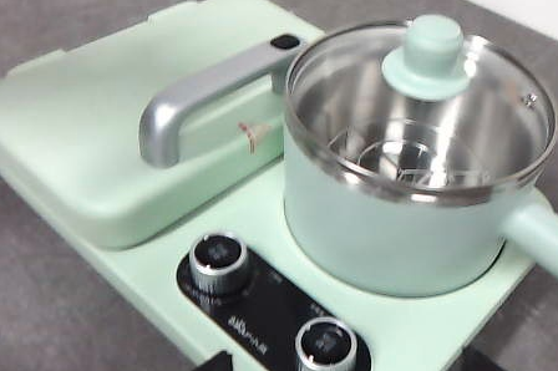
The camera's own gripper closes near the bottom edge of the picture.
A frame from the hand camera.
The mint-green steamer pot located at (420, 132) sits 28.2 centimetres from the gripper's fingertips.
